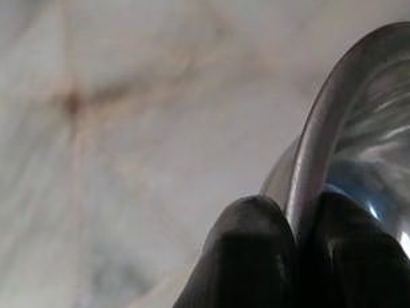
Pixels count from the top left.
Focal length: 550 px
<question>Depth to the surface at (201, 123), please. A rough figure will do.</question>
<answer>71 cm</answer>
<question>The surface at (379, 194) or the surface at (110, 115), which one's closer?</question>
<answer>The surface at (379, 194)</answer>
<question>Depth of the surface at (151, 214) from the viewer? A rough figure will do.</question>
<answer>70 cm</answer>
<question>Estimate how far from the lens the surface at (19, 208) is. A rough figure will do.</question>
<answer>73 cm</answer>
<question>Give the depth of the surface at (334, 107) relative to the camera. A rough figure will do.</question>
<answer>10 cm</answer>
<question>Depth of the surface at (17, 208) from the viewer? A rough figure will do.</question>
<answer>73 cm</answer>
<question>Can you estimate how far the surface at (201, 123) is from the surface at (110, 115)? A rough figure will do.</question>
<answer>12 cm</answer>
